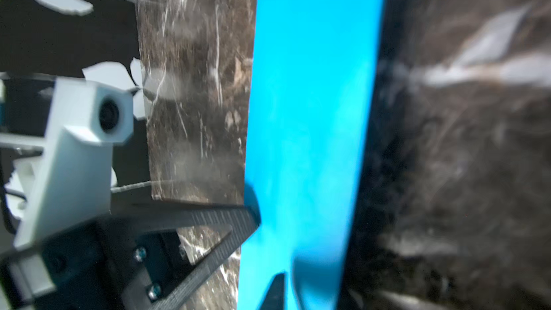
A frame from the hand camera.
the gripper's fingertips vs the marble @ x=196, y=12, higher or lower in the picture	lower
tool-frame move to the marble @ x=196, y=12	10.2 cm to the left / 10.3 cm up / 17.4 cm forward
